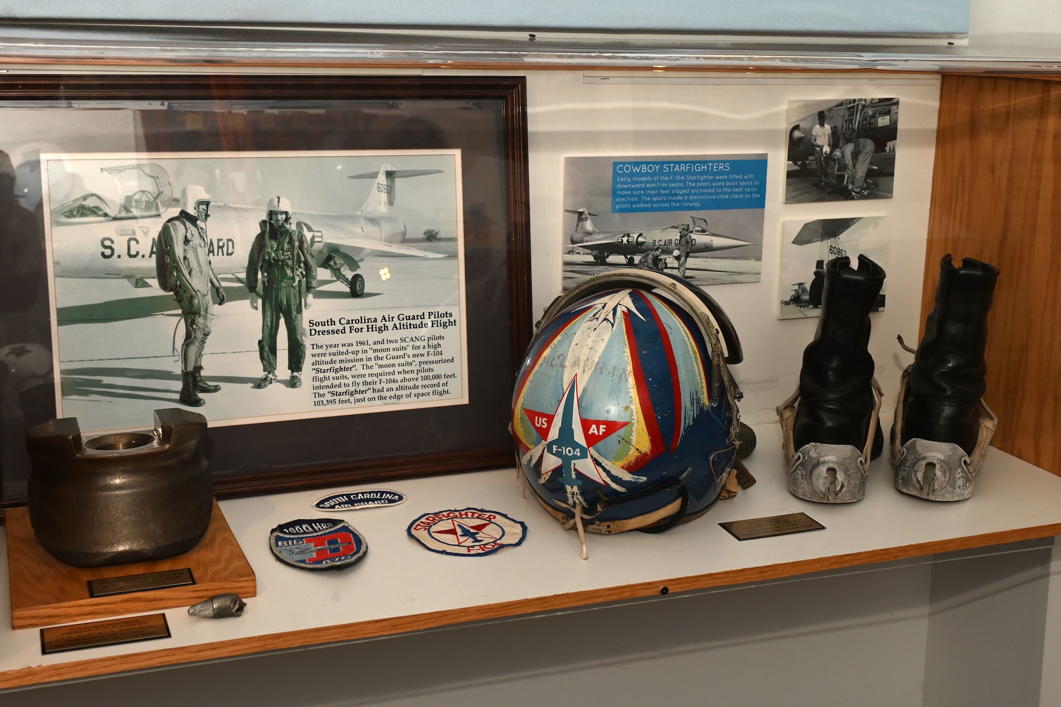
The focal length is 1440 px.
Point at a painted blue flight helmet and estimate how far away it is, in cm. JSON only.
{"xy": [629, 404], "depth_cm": 145.4}
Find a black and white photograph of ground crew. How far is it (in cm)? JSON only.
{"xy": [254, 284], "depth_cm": 161.1}
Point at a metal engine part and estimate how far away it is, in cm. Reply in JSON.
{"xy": [119, 490], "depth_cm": 137.7}
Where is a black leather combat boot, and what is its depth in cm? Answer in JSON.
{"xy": [837, 393], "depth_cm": 163.2}
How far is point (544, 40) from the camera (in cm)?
141.2
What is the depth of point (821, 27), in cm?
148.2
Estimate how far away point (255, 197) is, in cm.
159.5
